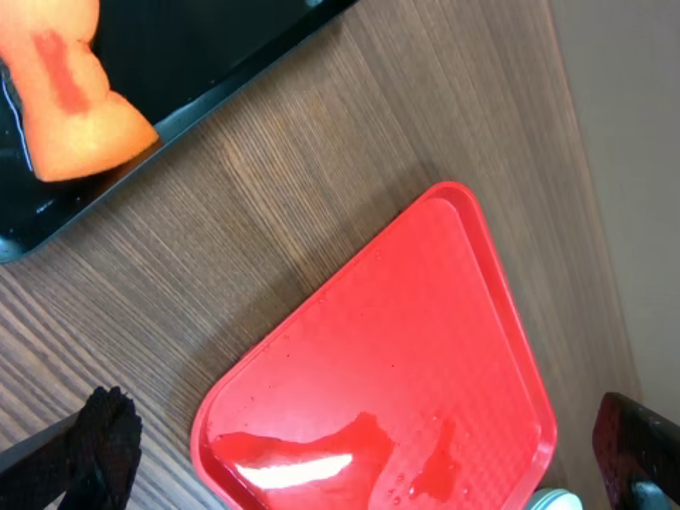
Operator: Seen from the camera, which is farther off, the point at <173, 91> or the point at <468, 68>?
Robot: The point at <468, 68>.
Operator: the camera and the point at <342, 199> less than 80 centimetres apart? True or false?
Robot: True.
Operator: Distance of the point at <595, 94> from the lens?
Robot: Approx. 47.7 centimetres.
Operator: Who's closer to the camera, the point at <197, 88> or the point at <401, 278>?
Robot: The point at <197, 88>.
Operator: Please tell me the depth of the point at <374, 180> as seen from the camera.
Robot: Approx. 35.1 centimetres.
